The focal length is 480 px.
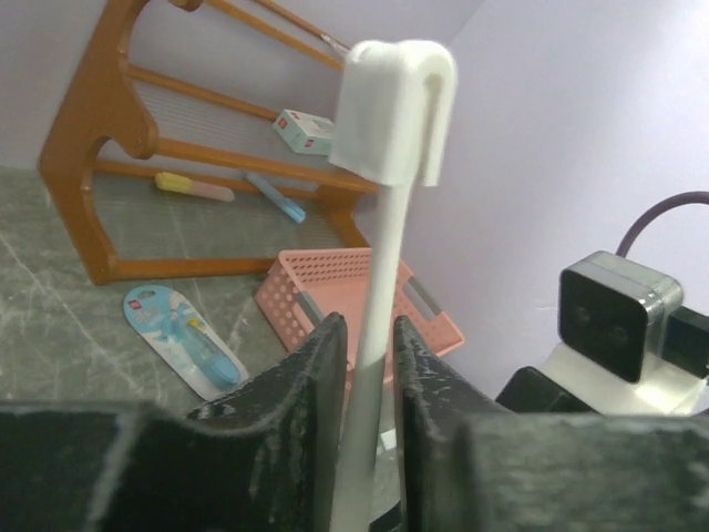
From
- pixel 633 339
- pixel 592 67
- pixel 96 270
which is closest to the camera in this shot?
pixel 633 339

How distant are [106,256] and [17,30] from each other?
0.715ft

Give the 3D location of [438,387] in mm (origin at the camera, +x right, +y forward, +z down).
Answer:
(16, 88, 23)

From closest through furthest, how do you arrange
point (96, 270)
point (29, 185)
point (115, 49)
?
point (115, 49) < point (96, 270) < point (29, 185)

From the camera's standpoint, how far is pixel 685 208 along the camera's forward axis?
0.655m

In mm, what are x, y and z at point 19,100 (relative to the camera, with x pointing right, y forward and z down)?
(-337, 504, -167)

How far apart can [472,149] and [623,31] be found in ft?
0.927

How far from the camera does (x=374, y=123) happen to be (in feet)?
0.386

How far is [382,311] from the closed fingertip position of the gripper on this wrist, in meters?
0.020

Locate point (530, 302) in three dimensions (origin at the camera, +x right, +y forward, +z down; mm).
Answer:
(298, 789, 61)

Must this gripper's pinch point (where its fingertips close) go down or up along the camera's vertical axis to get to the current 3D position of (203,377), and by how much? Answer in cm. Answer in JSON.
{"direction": "down", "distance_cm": 9.7}

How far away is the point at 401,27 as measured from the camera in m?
0.731

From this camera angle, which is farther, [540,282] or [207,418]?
[540,282]

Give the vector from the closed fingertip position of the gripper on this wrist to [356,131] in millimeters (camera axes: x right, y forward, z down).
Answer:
(-4, -27, -53)

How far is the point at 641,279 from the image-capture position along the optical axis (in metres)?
0.178

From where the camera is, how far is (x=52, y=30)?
0.473 meters

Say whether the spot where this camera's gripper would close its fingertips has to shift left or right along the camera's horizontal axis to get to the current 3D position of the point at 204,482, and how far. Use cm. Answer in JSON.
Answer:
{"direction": "left", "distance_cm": 1.8}

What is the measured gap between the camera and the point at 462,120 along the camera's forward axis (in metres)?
0.836

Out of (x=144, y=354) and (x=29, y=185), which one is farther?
(x=29, y=185)

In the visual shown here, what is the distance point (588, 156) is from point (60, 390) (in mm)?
740

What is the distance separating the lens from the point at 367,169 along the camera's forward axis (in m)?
0.121

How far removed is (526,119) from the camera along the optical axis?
773 mm

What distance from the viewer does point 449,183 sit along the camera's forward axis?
857 mm

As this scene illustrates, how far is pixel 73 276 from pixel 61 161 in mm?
134

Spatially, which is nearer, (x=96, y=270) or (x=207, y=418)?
(x=207, y=418)

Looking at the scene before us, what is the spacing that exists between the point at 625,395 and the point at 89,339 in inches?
17.76

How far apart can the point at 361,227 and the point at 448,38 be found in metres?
0.383
